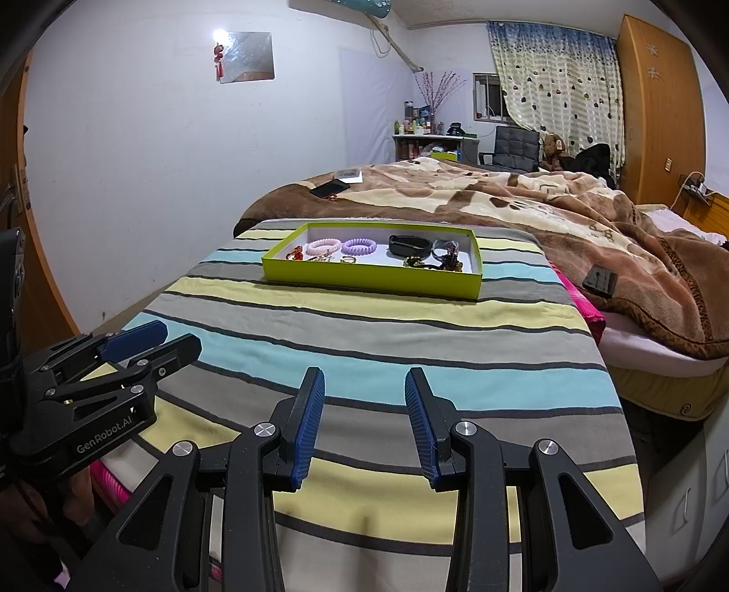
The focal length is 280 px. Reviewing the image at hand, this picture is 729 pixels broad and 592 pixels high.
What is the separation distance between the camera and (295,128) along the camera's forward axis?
160.8 cm

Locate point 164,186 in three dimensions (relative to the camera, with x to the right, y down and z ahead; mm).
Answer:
(-1066, -641, 1126)

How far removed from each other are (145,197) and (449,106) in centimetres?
275.1

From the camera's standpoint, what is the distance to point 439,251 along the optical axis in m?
0.409

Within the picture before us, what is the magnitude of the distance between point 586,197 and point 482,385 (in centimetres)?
123.0

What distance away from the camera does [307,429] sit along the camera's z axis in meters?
0.086

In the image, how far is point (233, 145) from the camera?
1.347 m

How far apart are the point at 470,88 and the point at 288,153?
1959 mm

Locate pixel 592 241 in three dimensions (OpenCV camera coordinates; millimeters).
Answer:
(661, -186, 587)

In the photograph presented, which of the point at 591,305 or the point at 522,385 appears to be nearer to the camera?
the point at 522,385

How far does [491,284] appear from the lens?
0.323m

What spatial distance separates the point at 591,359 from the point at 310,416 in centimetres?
26.5

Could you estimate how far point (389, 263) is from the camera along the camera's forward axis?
380 mm

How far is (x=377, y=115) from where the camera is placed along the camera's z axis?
6.976 feet

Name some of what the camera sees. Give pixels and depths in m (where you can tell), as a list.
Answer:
- lime-green tray (365, 283): 0.328 m
- pink spiral band (324, 247)
- purple spiral band (359, 247)
- black wristband (409, 246): 0.382 m

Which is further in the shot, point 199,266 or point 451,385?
point 199,266

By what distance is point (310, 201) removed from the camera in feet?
2.980

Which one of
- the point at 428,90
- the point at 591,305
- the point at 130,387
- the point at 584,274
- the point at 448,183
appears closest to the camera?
the point at 130,387
